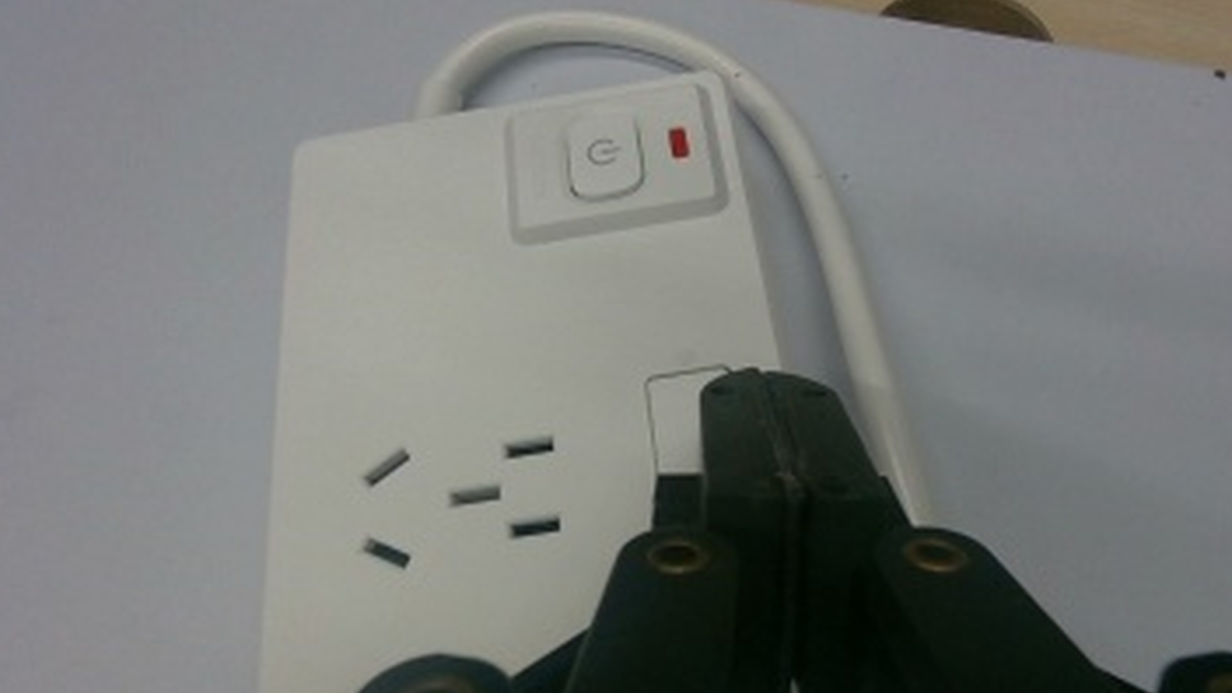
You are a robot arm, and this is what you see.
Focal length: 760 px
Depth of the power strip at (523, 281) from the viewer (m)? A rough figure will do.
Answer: about 0.13 m
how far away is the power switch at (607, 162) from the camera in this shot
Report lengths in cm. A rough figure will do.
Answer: about 14 cm
